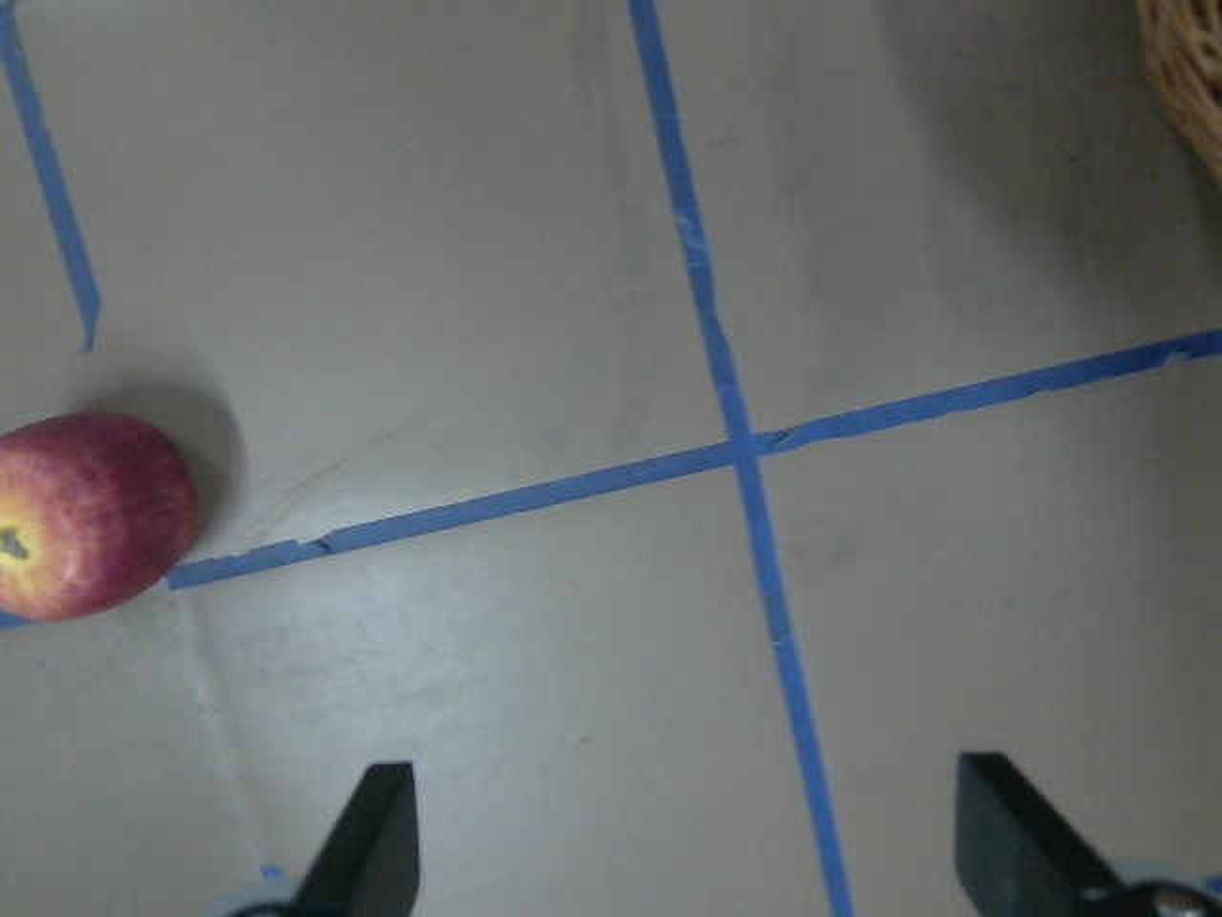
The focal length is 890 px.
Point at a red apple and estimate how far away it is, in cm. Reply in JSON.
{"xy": [100, 507], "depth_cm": 31.4}
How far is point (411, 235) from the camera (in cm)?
35.1
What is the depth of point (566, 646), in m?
0.380
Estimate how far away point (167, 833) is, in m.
0.398
